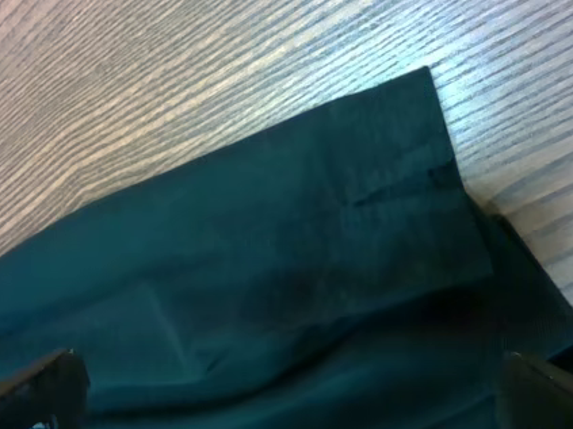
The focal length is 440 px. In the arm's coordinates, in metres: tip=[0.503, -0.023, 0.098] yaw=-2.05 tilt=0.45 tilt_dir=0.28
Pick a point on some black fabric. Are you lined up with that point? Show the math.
Black fabric: pixel (289, 295)
Going straight down, the gripper lands at: (365, 269)
Error right in the image ≈ -0.036 m
Error up in the image ≈ -0.016 m
Image right, in the arm's axes = (cos(yaw), sin(yaw)) = (cos(-2.05), sin(-2.05)) = (-0.461, -0.887)
Image up, in the arm's axes = (-sin(yaw), cos(yaw)) = (0.887, -0.461)
Move = error right × image right + error up × image up = -0.036 × (-0.461, -0.887) + (-0.016) × (0.887, -0.461) = (0.002, 0.039) m
New position = tip + move = (0.503, -0.023) + (0.002, 0.039) = (0.505, 0.016) m
Distance to move = √(0.002² + 0.039²) = 0.039 m
Lined up (within 0.02 m)? 0.039 ≥ 0.02, so no
